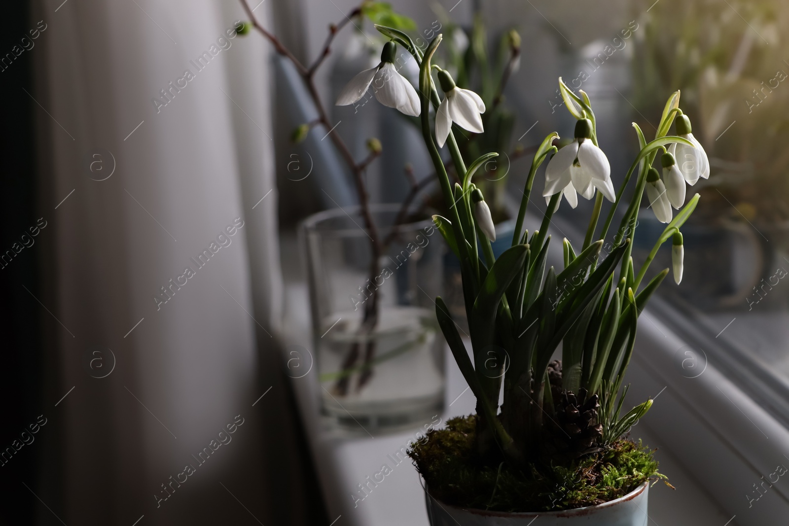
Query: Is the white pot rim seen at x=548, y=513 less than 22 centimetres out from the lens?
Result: Nope
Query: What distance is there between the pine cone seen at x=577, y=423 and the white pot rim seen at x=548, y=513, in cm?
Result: It comes to 4.2 centimetres.
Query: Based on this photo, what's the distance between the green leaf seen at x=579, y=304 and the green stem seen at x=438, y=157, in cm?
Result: Estimated: 9.1 centimetres.
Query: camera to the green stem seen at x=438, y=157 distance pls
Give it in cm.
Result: Depth: 34.6 centimetres.
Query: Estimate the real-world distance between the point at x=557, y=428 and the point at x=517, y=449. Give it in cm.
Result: My estimate is 2.3 centimetres.
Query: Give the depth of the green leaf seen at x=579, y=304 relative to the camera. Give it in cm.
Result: Approximately 35.1 centimetres.
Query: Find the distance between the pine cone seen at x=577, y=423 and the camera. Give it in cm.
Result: Maybe 35.7 centimetres.
